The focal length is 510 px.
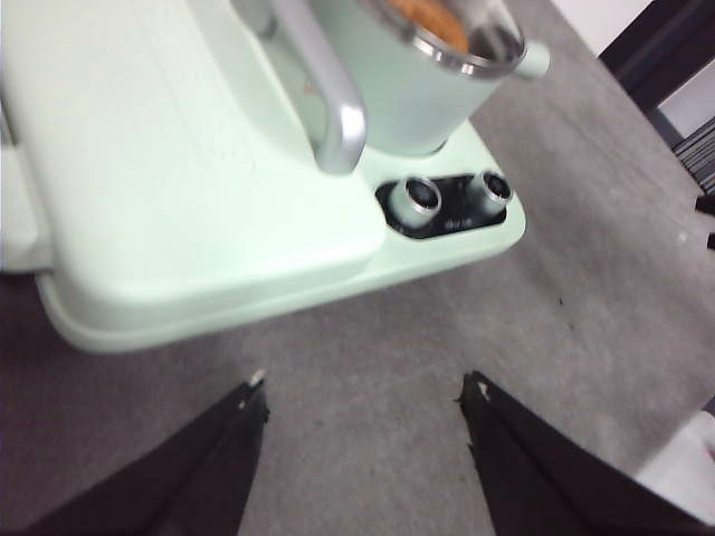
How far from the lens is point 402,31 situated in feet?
0.99

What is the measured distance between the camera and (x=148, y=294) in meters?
0.21

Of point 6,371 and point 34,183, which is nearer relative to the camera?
point 34,183

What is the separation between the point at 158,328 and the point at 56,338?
7.1 cm

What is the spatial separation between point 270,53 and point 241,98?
0.152 feet

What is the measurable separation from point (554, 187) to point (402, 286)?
0.979 ft

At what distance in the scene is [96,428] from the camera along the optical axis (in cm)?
24.7

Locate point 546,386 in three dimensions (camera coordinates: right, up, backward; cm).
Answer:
(14.8, -9.7, -41.6)

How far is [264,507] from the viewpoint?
0.27m

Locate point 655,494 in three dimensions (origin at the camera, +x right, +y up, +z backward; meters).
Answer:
(0.041, -0.032, -0.073)

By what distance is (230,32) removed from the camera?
12.23 inches

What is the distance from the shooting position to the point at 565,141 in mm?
671

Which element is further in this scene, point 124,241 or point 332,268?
point 332,268

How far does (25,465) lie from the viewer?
0.23 metres

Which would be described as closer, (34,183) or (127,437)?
(34,183)

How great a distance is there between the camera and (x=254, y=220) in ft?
0.80

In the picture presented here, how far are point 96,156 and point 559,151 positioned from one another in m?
0.57
